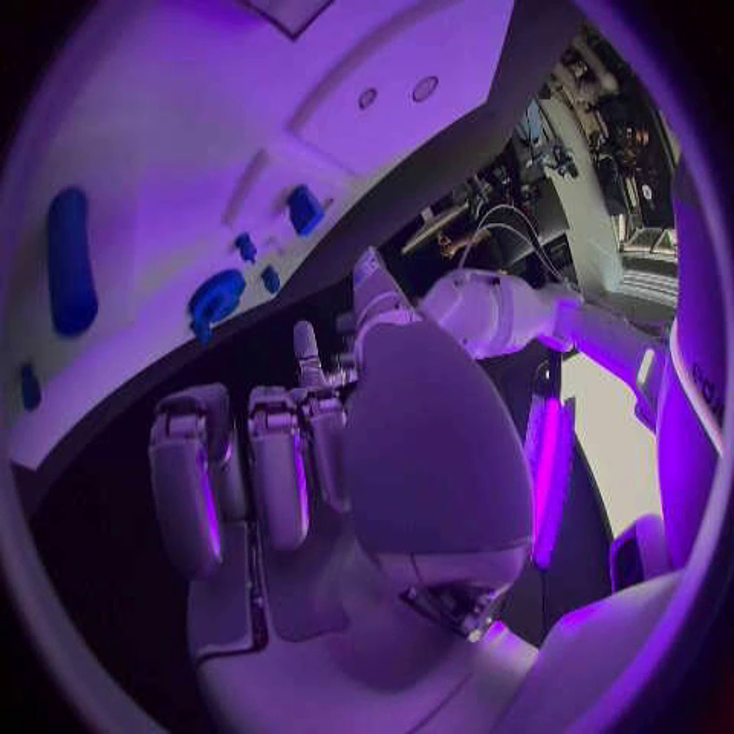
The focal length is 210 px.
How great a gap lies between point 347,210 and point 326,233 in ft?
0.14

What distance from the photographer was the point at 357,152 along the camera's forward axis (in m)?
0.13

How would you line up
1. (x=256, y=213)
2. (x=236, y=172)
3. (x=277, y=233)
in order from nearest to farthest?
(x=236, y=172) < (x=256, y=213) < (x=277, y=233)

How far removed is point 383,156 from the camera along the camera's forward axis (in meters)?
0.16

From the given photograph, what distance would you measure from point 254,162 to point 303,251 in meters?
0.19

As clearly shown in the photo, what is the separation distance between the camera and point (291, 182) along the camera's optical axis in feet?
0.40

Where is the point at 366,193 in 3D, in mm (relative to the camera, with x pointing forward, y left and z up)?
(225, -5, 174)

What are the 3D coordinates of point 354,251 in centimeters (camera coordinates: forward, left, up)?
(46.9, 1.9, 22.3)

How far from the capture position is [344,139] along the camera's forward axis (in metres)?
0.11

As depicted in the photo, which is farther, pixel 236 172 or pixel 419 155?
pixel 419 155

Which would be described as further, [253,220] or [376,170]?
[376,170]

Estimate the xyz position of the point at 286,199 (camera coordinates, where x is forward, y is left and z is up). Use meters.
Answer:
(0.134, 0.058, 0.104)

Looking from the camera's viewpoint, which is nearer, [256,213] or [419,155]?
[256,213]

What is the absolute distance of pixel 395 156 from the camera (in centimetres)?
17.1

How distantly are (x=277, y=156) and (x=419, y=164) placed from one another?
22.3 cm

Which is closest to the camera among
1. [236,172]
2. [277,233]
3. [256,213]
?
[236,172]

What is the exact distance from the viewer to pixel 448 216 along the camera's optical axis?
1228 millimetres

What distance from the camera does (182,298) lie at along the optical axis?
138 mm

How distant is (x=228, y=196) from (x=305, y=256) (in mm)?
201

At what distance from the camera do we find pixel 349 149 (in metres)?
0.12

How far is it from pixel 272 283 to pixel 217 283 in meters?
0.08

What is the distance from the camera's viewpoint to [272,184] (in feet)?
0.36
